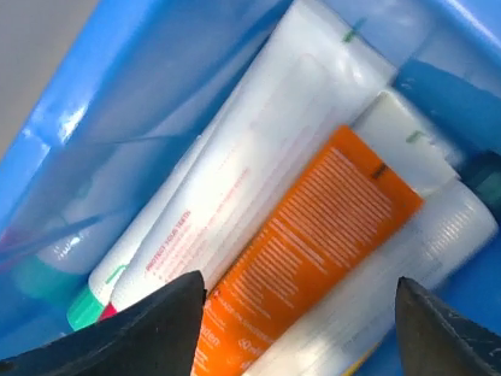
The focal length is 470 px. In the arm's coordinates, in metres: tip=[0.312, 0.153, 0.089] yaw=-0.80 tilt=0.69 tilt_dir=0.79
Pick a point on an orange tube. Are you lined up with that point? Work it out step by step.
Orange tube: at (296, 251)
Where the gripper would land if it went straight down: (304, 259)
Offset right in the image ≈ -0.004 m
Offset up in the image ≈ 0.003 m
Image right, in the arm's axes = (cos(yaw), sin(yaw)) = (cos(-0.80), sin(-0.80)) = (0.697, -0.717)
Image up, in the arm's axes = (-sin(yaw), cos(yaw)) = (0.717, 0.697)
Move = offset right × image right + offset up × image up = -0.004 × (0.697, -0.717) + 0.003 × (0.717, 0.697) = (-0.001, 0.005) m
New position = tip + move = (0.312, 0.153) + (-0.001, 0.005) = (0.311, 0.158) m
Distance to move = √((-0.001)² + 0.005²) = 0.005 m
Lined up (within 0.02 m)? 0.005 < 0.02, so yes
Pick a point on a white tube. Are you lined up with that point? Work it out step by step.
White tube: at (224, 168)
Where the gripper would land if it went straight down: (304, 259)
Offset right in the image ≈ -0.030 m
Offset up in the image ≈ 0.035 m
Image right, in the arm's axes = (cos(yaw), sin(yaw)) = (cos(-0.80), sin(-0.80)) = (0.697, -0.717)
Image up, in the arm's axes = (-sin(yaw), cos(yaw)) = (0.717, 0.697)
Move = offset right × image right + offset up × image up = -0.030 × (0.697, -0.717) + 0.035 × (0.717, 0.697) = (0.004, 0.046) m
New position = tip + move = (0.312, 0.153) + (0.004, 0.046) = (0.316, 0.199) m
Distance to move = √(0.004² + 0.046²) = 0.046 m
Lined up (within 0.02 m)? 0.046 ≥ 0.02, so no
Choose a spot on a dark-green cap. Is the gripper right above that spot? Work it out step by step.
Dark-green cap: at (495, 183)
Where the gripper would land if it went straight down: (304, 259)
Offset right in the image ≈ 0.074 m
Offset up in the image ≈ 0.029 m
Image right, in the arm's axes = (cos(yaw), sin(yaw)) = (cos(-0.80), sin(-0.80)) = (0.697, -0.717)
Image up, in the arm's axes = (-sin(yaw), cos(yaw)) = (0.717, 0.697)
Move = offset right × image right + offset up × image up = 0.074 × (0.697, -0.717) + 0.029 × (0.717, 0.697) = (0.072, -0.033) m
New position = tip + move = (0.312, 0.153) + (0.072, -0.033) = (0.384, 0.120) m
Distance to move = √(0.072² + (-0.033)²) = 0.079 m
Lined up (within 0.02 m)? 0.079 ≥ 0.02, so no
